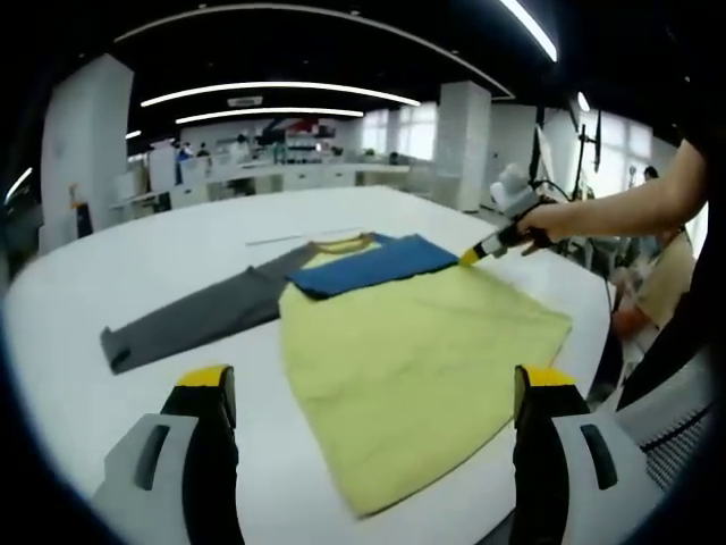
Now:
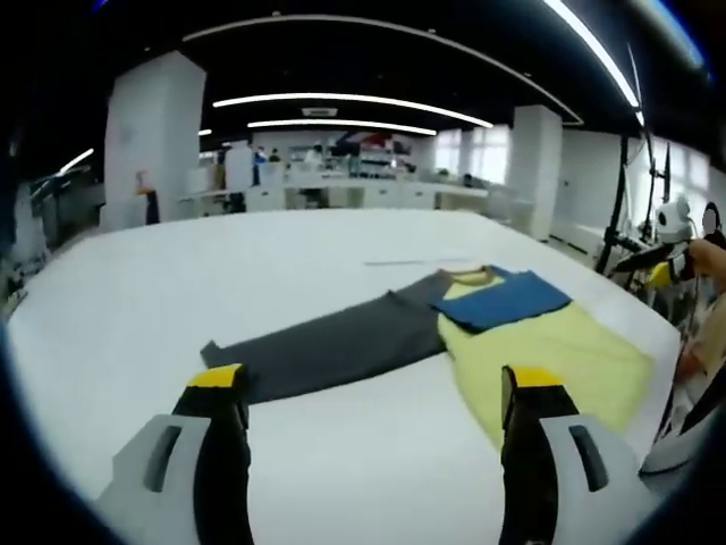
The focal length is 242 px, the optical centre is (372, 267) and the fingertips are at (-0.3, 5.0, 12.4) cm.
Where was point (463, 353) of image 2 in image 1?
[298, 319]
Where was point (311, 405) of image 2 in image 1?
[158, 369]
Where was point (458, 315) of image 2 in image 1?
[307, 283]
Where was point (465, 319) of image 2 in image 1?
[310, 286]
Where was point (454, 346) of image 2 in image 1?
[290, 312]
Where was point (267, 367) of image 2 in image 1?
[138, 341]
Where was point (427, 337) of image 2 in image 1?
[267, 306]
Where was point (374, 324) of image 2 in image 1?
[226, 297]
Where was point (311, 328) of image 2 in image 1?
[175, 306]
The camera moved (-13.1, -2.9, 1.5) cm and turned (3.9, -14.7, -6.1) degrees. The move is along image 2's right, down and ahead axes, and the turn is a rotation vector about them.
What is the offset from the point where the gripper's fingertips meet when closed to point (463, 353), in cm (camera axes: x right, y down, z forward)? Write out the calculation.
In image 1: (298, 319)
Lens distortion: too large to triangulate
Depth: about 25.9 cm
Right of the camera: about 10.7 cm
Down from the camera: about 10.2 cm
From the fingertips = (right, down, depth) - fingertips = (10.7, 10.2, 25.9) - (-0.3, 5.0, 12.4) = (11.0, 5.2, 13.5) cm
Is that point where the fingertips would close? no
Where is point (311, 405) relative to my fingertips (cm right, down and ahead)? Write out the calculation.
In image 1: (158, 369)
Lens distortion: too large to triangulate
Depth: about 19.0 cm
Right of the camera: about -5.6 cm
Down from the camera: about 12.7 cm
From the fingertips = (right, down, depth) - fingertips = (-5.6, 12.7, 19.0) - (-0.3, 5.0, 12.4) = (-5.3, 7.7, 6.6) cm
Is that point where the fingertips would close? no
